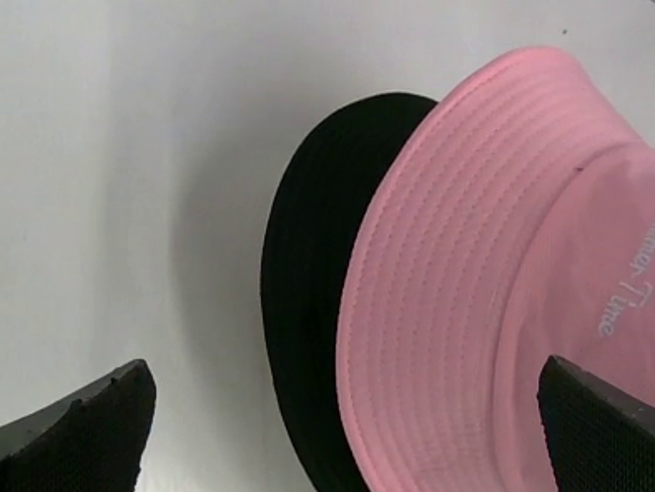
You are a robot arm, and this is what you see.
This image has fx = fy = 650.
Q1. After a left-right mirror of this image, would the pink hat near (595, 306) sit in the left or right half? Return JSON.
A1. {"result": "left"}

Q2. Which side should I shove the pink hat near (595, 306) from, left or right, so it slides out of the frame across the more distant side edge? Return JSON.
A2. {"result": "right"}

